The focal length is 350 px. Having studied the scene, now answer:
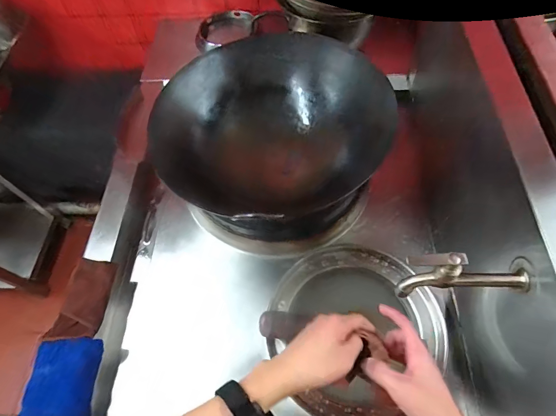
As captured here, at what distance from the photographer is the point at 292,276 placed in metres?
0.678

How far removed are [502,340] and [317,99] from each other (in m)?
0.587

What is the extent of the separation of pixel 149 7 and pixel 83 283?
3.139 ft

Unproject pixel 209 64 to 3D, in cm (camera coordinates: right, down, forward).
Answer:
(-15.4, -32.3, 77.6)

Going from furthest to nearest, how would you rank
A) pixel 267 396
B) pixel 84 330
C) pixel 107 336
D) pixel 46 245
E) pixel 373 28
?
pixel 46 245
pixel 373 28
pixel 107 336
pixel 84 330
pixel 267 396

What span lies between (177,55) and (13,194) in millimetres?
1209

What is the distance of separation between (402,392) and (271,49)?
27.92 inches

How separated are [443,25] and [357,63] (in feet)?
0.926

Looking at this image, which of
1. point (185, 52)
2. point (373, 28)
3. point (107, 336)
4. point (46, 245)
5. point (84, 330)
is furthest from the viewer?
point (46, 245)

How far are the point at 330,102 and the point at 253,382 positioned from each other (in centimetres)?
61.0

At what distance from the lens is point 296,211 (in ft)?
2.451

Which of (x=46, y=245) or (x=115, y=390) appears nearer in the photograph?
(x=115, y=390)

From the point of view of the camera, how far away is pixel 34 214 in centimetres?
172.7

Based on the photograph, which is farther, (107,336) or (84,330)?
(107,336)

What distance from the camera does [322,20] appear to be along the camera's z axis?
936mm

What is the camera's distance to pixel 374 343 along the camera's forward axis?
43.2cm

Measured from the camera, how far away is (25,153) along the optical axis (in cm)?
162.0

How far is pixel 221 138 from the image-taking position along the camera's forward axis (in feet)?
2.602

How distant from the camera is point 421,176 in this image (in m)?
0.917

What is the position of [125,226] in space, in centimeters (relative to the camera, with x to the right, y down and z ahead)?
(-34.3, 4.1, 77.7)

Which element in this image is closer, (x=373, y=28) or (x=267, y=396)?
(x=267, y=396)

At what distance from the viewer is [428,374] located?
0.402 m

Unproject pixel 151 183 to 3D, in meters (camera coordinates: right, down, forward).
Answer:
(-0.318, -0.061, 0.869)
